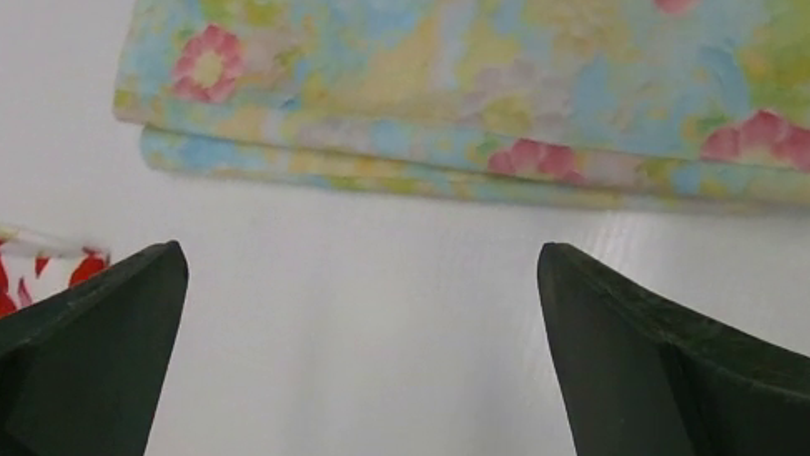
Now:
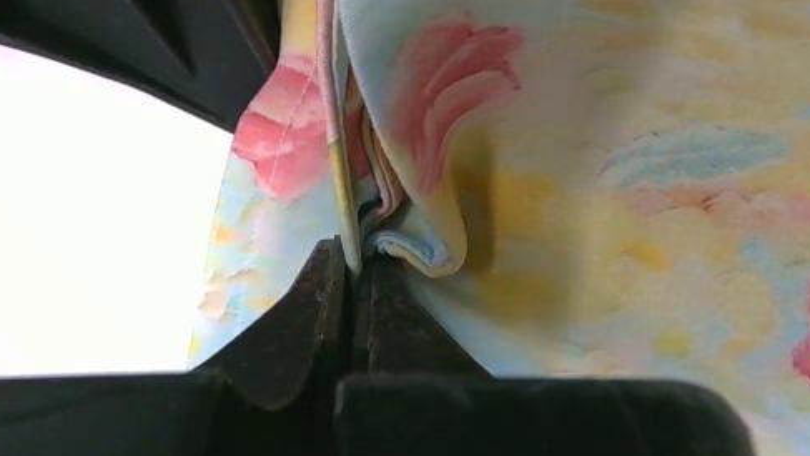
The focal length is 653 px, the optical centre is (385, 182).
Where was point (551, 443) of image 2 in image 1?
on the gripper
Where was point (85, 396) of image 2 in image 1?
on the gripper
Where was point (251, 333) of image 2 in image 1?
on the gripper
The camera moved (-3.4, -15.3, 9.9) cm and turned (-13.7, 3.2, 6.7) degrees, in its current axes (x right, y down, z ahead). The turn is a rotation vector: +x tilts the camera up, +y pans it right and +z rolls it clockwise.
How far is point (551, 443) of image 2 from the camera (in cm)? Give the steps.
In image 1: it moves with the camera, so can't triangulate
Estimated depth ≈ 3.1 cm
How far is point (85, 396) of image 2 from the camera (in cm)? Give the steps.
In image 1: it moves with the camera, so can't triangulate
Estimated depth ≈ 3.3 cm
